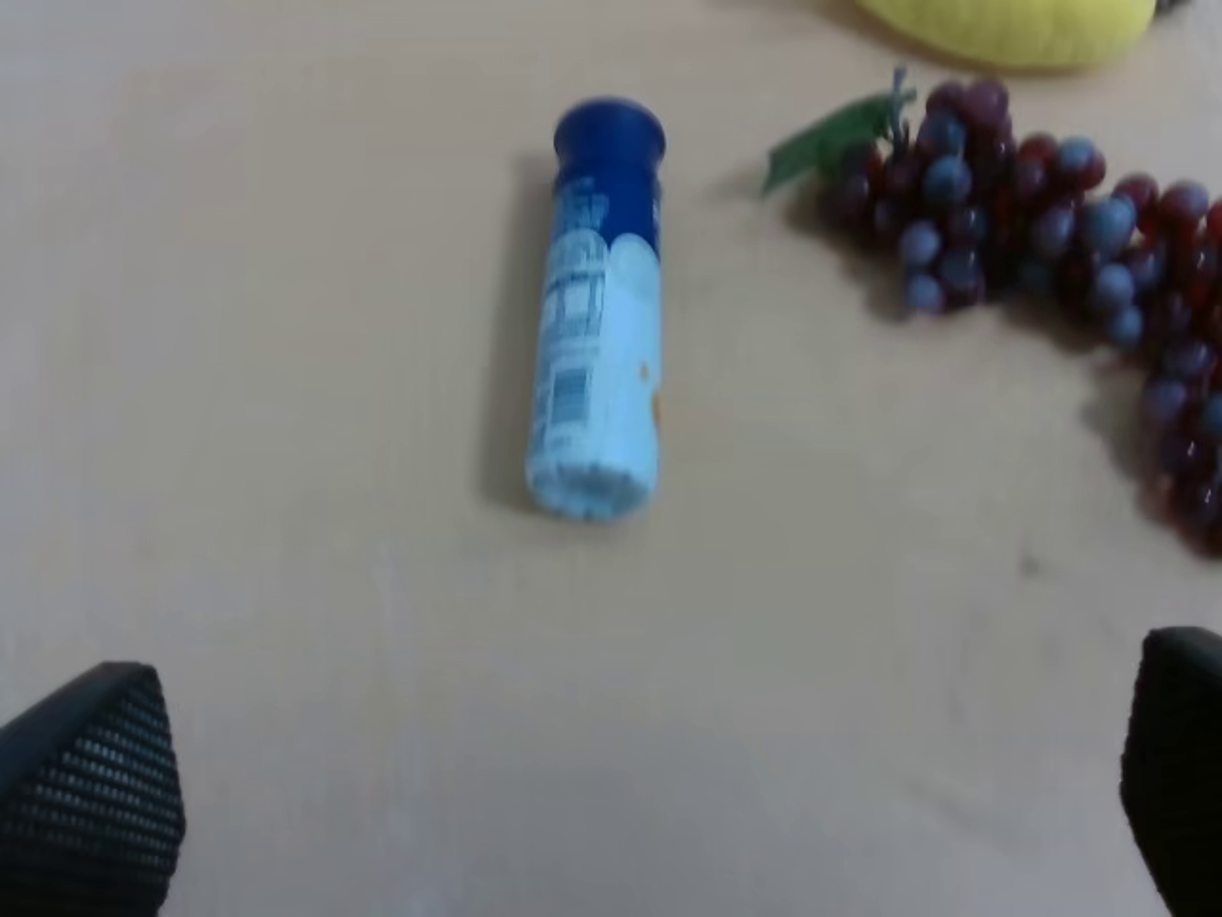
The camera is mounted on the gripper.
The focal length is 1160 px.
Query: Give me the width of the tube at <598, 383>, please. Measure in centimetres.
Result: 4.6
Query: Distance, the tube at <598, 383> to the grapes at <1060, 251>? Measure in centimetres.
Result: 19.1
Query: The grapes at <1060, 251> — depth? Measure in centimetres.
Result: 45.9
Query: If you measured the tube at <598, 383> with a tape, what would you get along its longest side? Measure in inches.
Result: 7.0
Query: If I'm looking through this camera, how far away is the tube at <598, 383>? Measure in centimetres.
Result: 42.6
